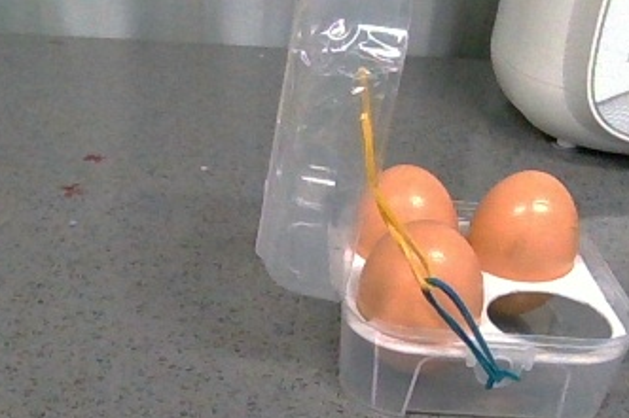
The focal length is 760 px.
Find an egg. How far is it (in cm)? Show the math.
Pixel: (523, 235)
Endpoints: (523, 171), (523, 280)
Size in pixels = 280 - 171 = 109 px
Physical size ~ 4.3 cm
Distance from the camera = focal length * physical size / size in pixels = 760 * 4.3 / 109 = 30.0 cm
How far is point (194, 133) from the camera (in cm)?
49.1
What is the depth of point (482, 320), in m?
0.252
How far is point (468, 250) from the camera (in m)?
0.251
